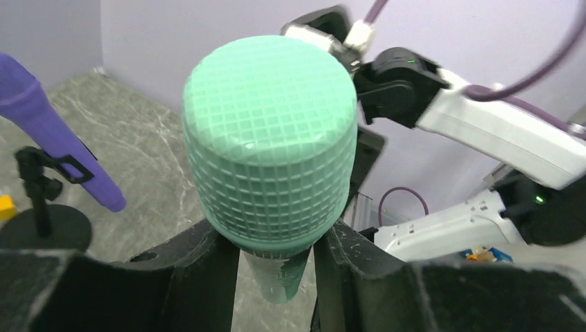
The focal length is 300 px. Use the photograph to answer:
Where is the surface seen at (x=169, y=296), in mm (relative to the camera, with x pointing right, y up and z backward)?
(-23, -25, -57)

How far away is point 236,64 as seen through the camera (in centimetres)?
6.3

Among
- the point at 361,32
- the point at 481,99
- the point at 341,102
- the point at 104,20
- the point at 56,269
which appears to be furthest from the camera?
the point at 104,20

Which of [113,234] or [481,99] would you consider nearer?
[481,99]

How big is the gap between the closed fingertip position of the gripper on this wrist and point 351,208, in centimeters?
64.3

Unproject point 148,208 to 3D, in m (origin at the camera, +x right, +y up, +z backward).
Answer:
(-0.267, -0.075, -0.550)

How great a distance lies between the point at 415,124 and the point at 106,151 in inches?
22.80

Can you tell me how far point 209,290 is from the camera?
0.274 feet

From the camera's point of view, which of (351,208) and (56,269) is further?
(351,208)

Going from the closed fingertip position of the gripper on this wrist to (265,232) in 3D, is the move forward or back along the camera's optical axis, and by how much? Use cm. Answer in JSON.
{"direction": "back", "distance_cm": 7.7}

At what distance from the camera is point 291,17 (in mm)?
590

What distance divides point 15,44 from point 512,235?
34.30 inches

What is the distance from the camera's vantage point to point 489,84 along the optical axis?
1.887 feet

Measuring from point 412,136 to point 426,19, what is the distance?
0.801ft

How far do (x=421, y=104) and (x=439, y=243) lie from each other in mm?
230

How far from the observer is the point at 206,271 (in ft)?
0.265

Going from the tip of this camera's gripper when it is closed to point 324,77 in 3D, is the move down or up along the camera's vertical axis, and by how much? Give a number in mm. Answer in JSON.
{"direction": "up", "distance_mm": 37}

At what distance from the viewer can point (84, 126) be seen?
0.618 metres

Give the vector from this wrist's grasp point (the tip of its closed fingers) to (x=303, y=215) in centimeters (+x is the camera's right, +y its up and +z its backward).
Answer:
(0.9, 0.6, 8.0)

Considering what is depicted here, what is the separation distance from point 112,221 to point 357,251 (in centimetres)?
54.0

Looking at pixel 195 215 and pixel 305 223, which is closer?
pixel 305 223

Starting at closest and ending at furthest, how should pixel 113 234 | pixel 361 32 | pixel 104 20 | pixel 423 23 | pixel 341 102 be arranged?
pixel 341 102 < pixel 361 32 < pixel 113 234 < pixel 423 23 < pixel 104 20

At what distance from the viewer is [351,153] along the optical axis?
69 millimetres

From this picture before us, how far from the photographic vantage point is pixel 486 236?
0.395m

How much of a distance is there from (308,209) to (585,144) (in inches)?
15.65

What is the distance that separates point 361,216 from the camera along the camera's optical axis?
0.763 meters

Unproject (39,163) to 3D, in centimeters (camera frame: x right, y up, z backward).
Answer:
(-29.2, 0.5, -34.1)
